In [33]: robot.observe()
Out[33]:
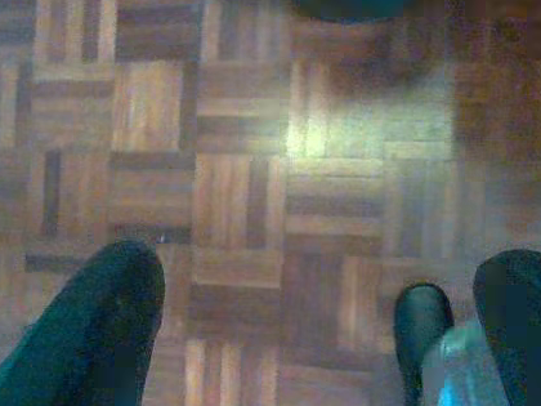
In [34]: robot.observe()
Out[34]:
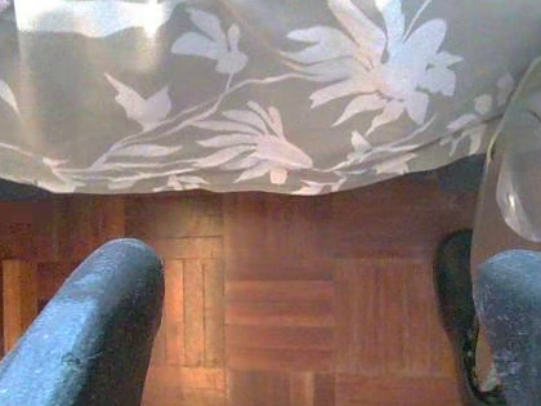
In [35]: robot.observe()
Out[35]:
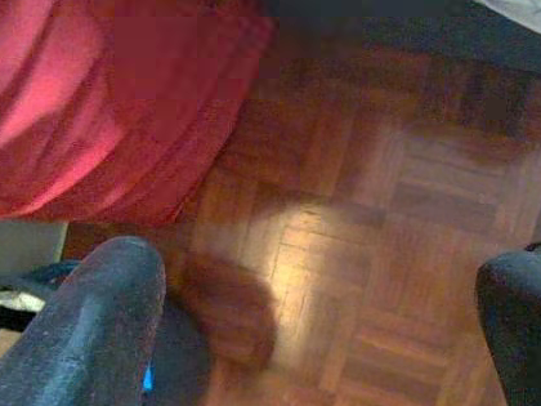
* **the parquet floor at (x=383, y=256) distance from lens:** 670 mm
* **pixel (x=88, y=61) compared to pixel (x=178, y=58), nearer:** pixel (x=88, y=61)
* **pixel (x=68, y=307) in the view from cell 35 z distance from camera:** 70 mm
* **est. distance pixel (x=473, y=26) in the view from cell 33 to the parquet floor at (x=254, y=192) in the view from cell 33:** 335 mm
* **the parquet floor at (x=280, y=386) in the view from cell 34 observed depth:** 633 mm
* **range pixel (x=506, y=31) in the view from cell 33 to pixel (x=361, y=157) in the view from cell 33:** 227 mm
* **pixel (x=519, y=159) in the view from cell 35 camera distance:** 629 mm
